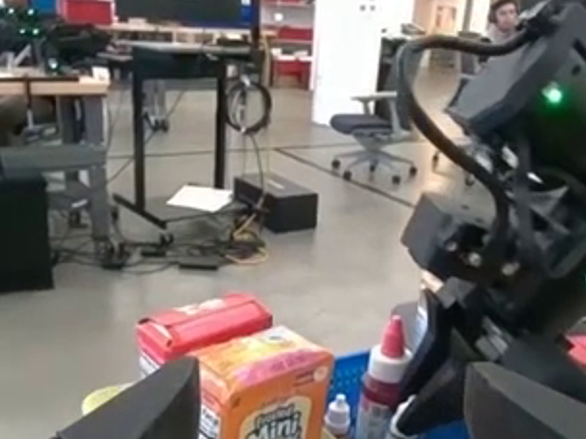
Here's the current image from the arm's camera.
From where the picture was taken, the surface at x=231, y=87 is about 3.5 meters away.
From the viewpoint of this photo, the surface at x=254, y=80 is 3.5 meters away.
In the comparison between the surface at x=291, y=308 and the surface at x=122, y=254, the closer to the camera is the surface at x=291, y=308.
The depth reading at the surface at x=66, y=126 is 2.8 meters.
